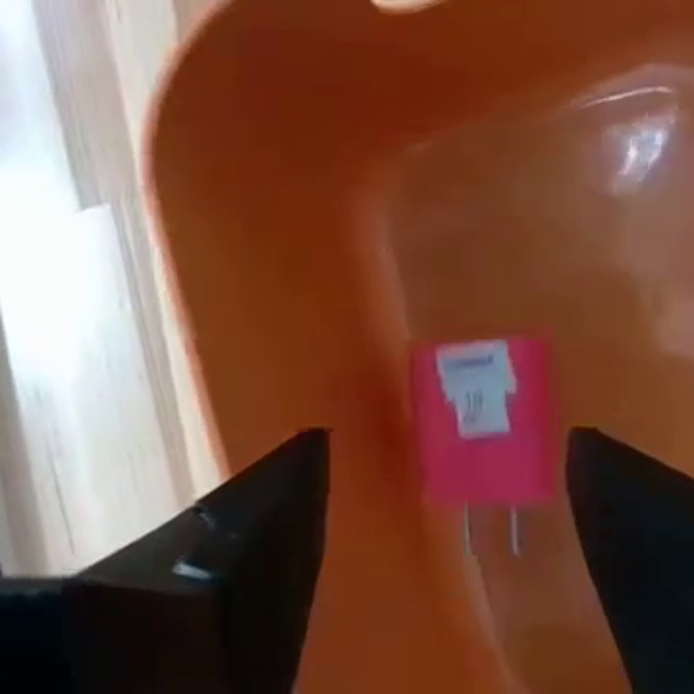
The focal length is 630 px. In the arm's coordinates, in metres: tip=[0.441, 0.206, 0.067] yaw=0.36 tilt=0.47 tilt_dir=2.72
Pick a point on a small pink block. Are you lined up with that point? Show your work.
Small pink block: at (480, 382)
Going straight down, the gripper lands at: (507, 428)
Error right in the picture ≈ -0.006 m
Error up in the picture ≈ 0.011 m
Picture right, in the arm's axes = (cos(yaw), sin(yaw)) = (cos(0.36), sin(0.36)) = (0.936, 0.352)
Picture up, in the arm's axes = (-sin(yaw), cos(yaw)) = (-0.352, 0.936)
Move = error right × picture right + error up × picture up = -0.006 × (0.936, 0.352) + 0.011 × (-0.352, 0.936) = (-0.009, 0.008) m
New position = tip + move = (0.441, 0.206) + (-0.009, 0.008) = (0.432, 0.214) m
Distance to move = √((-0.009)² + 0.008²) = 0.012 m
Lined up (within 0.02 m)? 0.012 < 0.02, so yes
